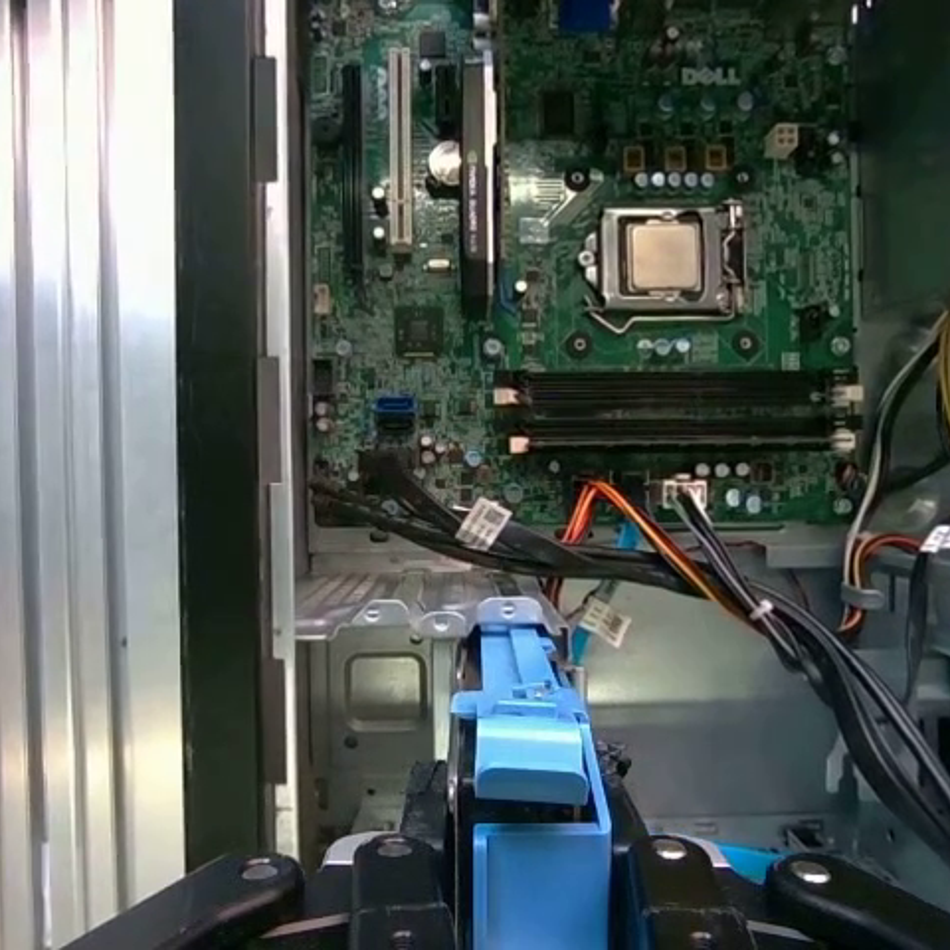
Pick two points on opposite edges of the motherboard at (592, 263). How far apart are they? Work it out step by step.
Actual size ≈ 24.5 cm
Endpoints: (309, 263), (852, 263)
Size in pixels = 852 − 309 = 543 px
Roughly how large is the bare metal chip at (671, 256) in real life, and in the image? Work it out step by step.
Actual size ≈ 3.4 cm
Endpoints: (626, 256), (701, 256)
Size in pixels = 701 − 626 = 75 px
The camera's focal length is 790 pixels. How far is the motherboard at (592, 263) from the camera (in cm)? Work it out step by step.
Distance from the camera = focal length × actual size ÷ size in pixels = 790 × 24.5 ÷ 543 = 35.6 cm
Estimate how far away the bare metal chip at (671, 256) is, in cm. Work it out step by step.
Distance from the camera = focal length × actual size ÷ size in pixels = 790 × 3.4 ÷ 75 = 35.8 cm
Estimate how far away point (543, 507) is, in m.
0.349
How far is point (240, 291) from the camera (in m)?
0.190
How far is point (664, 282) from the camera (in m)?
0.347
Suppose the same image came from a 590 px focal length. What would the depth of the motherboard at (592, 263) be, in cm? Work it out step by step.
Distance from the camera = focal length × actual size ÷ size in pixels = 590 × 24.5 ÷ 543 = 26.6 cm
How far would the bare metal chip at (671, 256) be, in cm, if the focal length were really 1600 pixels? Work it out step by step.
Distance from the camera = focal length × actual size ÷ size in pixels = 1600 × 3.4 ÷ 75 = 72.5 cm
